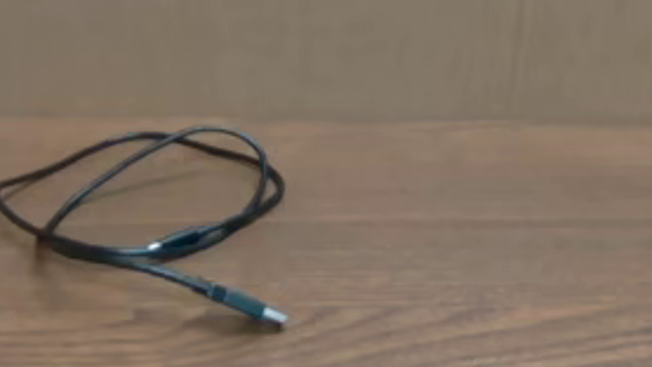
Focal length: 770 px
In the real scene, pixel (158,267) and pixel (50,34) are separated by 27 cm, point to point.
Comparing how far pixel (149,95) and pixel (158,267) are from the camera, the farther is pixel (149,95).
The camera's distance to pixel (568,10) is greater than its distance to pixel (486,236) by 12 cm.
The range from the camera to pixel (50,34) is 60 cm.
The distance between the lens and pixel (210,22) is 60 cm.
The photo places pixel (599,255) at a depth of 45 cm.
A straight line from pixel (149,95) to pixel (210,22) would be 8 cm long.
